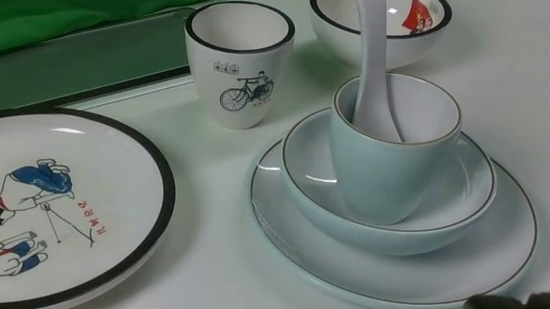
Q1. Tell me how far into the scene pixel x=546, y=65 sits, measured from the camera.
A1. 68.0 cm

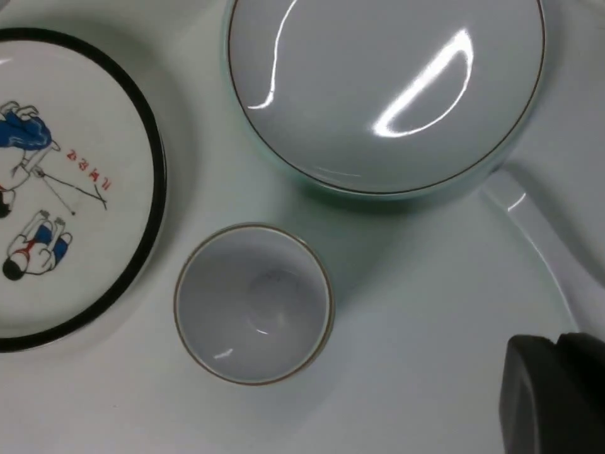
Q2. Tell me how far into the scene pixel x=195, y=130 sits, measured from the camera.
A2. 35.0 cm

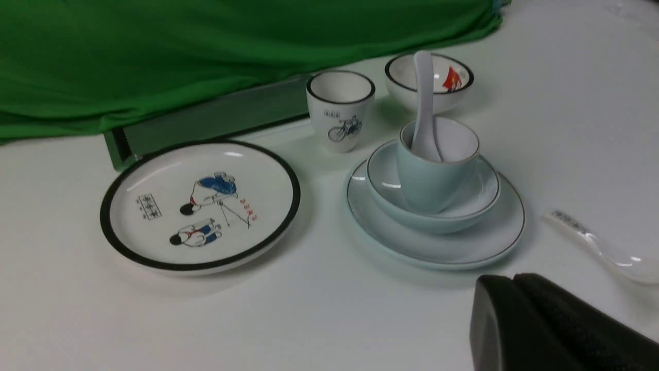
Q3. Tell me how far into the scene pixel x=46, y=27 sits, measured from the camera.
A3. 51.6 cm

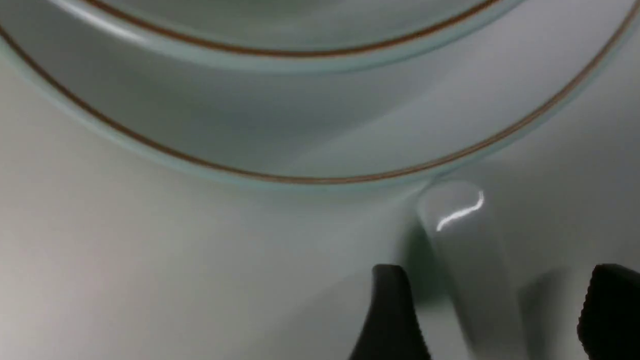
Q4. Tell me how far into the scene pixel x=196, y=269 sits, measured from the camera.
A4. 12.4 cm

